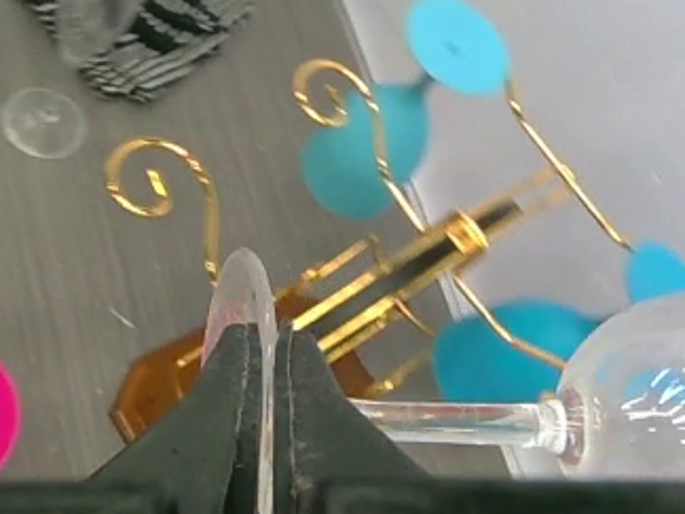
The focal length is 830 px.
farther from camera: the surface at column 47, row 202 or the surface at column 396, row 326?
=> the surface at column 396, row 326
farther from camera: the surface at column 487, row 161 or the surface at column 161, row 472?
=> the surface at column 487, row 161
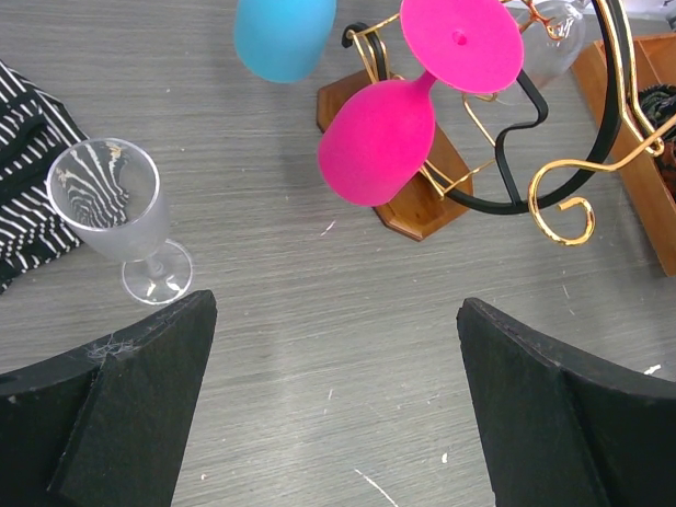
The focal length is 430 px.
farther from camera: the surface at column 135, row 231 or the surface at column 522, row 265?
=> the surface at column 522, row 265
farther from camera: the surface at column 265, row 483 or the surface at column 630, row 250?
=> the surface at column 630, row 250
